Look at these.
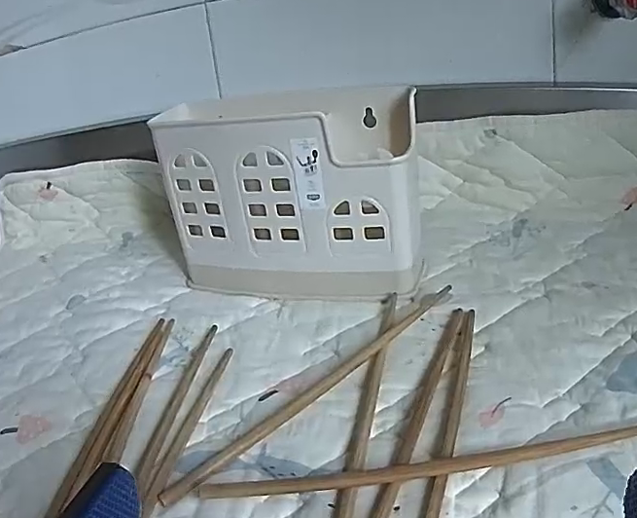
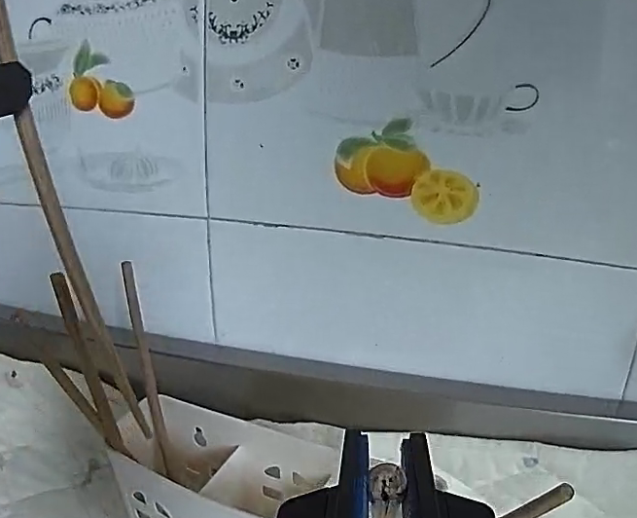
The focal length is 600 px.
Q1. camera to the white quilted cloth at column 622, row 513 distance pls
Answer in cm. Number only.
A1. 40.0

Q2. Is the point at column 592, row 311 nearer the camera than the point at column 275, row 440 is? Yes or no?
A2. no

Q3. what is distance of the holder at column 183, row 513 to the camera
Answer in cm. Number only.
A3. 30.7

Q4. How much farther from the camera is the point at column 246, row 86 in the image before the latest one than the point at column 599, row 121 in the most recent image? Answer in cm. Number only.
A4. 24.0

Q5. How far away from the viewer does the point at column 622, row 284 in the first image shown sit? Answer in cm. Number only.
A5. 40.8

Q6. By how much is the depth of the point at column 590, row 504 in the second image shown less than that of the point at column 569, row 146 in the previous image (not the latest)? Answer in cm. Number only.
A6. 11.4

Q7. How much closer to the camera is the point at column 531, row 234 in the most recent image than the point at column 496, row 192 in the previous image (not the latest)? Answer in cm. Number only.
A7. 15.7

